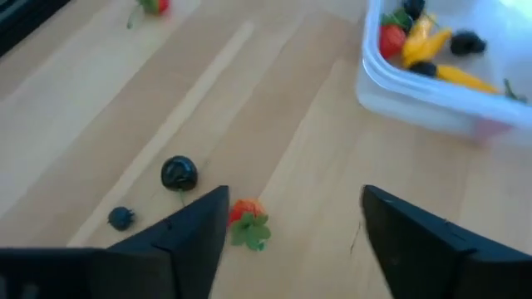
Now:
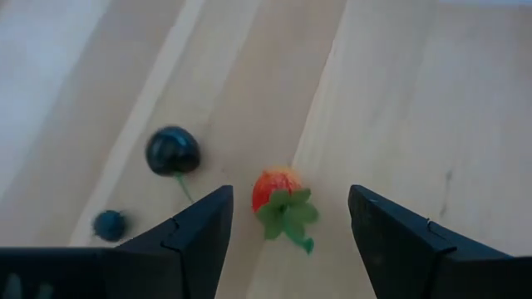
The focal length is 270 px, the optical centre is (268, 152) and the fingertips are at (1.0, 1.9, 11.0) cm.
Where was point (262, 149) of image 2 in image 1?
[241, 183]
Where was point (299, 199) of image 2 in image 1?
[259, 222]
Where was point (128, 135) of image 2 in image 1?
[146, 155]
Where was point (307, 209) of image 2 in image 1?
[264, 229]
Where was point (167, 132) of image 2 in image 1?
[178, 159]
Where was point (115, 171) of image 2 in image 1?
[131, 179]
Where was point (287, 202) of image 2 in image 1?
[251, 222]
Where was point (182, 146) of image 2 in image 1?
[187, 171]
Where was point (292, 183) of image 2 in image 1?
[257, 209]
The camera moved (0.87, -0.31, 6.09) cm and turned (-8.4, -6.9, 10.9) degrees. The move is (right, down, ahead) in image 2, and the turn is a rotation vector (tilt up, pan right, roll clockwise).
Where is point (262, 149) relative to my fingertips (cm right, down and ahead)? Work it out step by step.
Same point in image 1: (241, 183)
Lens distortion: small
With the camera's turn undone = (241, 183) rotated by (8.4, 6.9, -10.9) degrees = (276, 145)
Parallax in x = 276 - 262 = 14 px
Pixels from centre = 276 - 268 = 8 px
Depth = (focal length * move right - pixels from centre * move ahead) / parallax = (270 * 0.87 - 8 * 6.09) / 14 = (234.9 - 48.72) / 14 = 186.18 / 14 = 13.3 cm
Right of the camera = (x - centre x) * depth / focal length = (262 - 268) * 13.3 / 270 = -0.3 cm
Down from the camera = (y - centre y) * depth / focal length = (149 - 152) * 13.3 / 270 = -0.1 cm
Offset = (right, down, depth) - fingertips = (-0.3, -0.1, 13.3) - (1.0, 1.9, 11.0) = (-1.3, -2.0, 2.3) cm
Between the fingers? no
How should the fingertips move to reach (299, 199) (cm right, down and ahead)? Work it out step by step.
Same point in image 1: (259, 222)
Lens distortion: small
With the camera's turn undone = (259, 222) rotated by (8.4, 6.9, -10.9) degrees = (301, 179)
Parallax in y = 179 - 199 = -20 px
Pixels from centre = 179 - 152 = 27 px
Depth = (focal length * move down - pixels from centre * move ahead) / parallax = (270 * (-0.31) - 27 * 6.09) / (-20) = (-83.7 - 164.43) / (-20) = -248.13 / (-20) = 12.4 cm
Right of the camera = (x - centre x) * depth / focal length = (299 - 268) * 12.4 / 270 = 1.4 cm
Down from the camera = (y - centre y) * depth / focal length = (199 - 152) * 12.4 / 270 = 2.2 cm
Offset = (right, down, depth) - fingertips = (1.4, 2.2, 12.4) - (1.0, 1.9, 11.0) = (0.4, 0.3, 1.4) cm
Between the fingers? maybe
